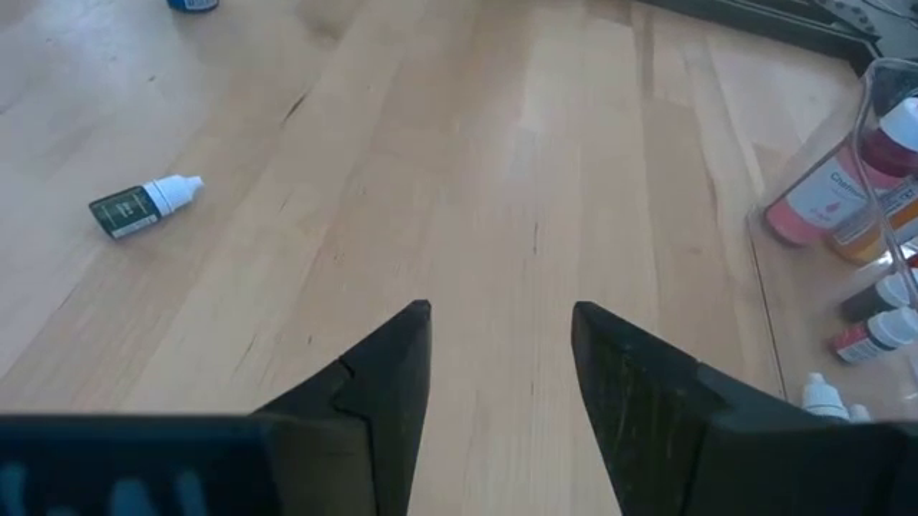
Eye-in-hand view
Left or right: which way must the jaws travel to line up with the bottle seen at (141, 205)? Left.
what correction lines the end effector up with the white cap seen at (900, 121)? horizontal and vertical 206 mm to the right; 39 mm up.
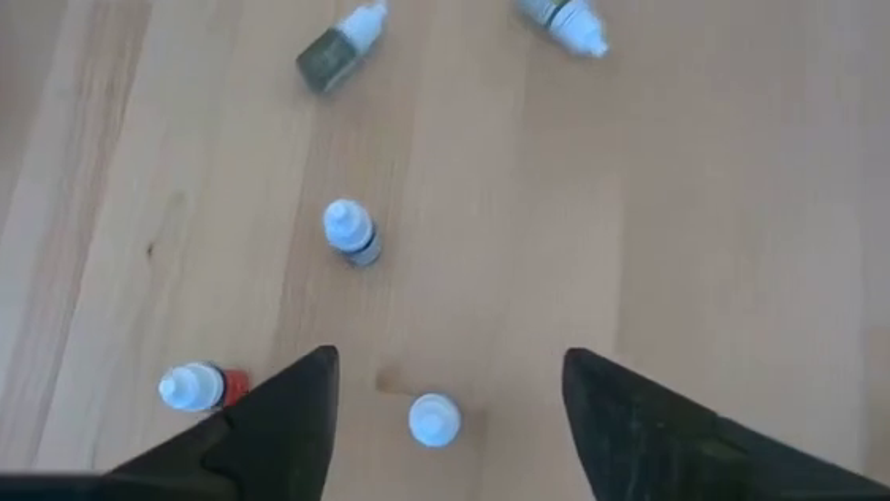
Left or right: which way must the jaws travel to line up with the white-capped bottle seen at (575, 34)? Right.
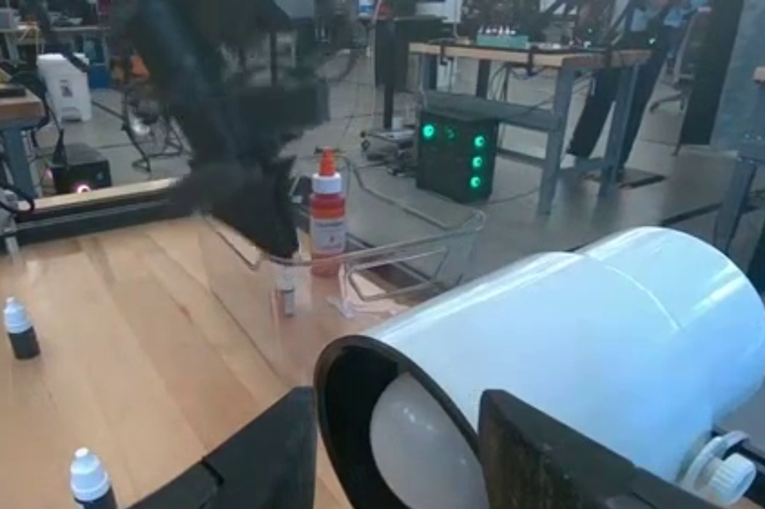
Left or right: which way must the jaws travel to line up with the red bottle seen at (329, 201)? Left.
